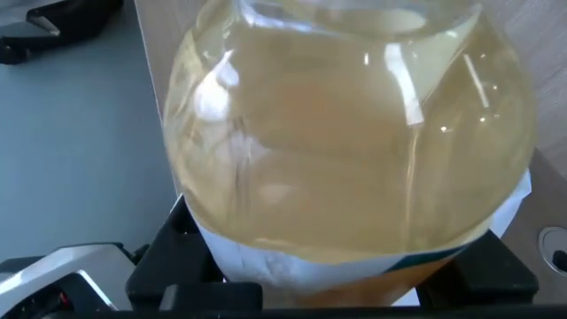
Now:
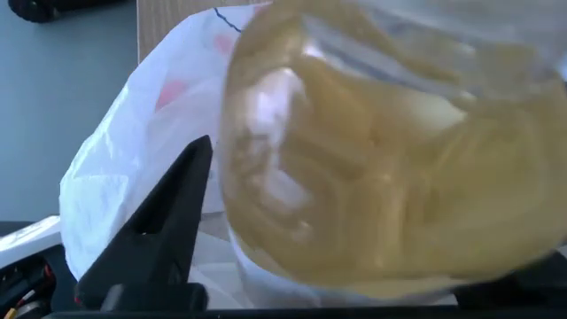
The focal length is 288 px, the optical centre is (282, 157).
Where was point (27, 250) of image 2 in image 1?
[43, 281]
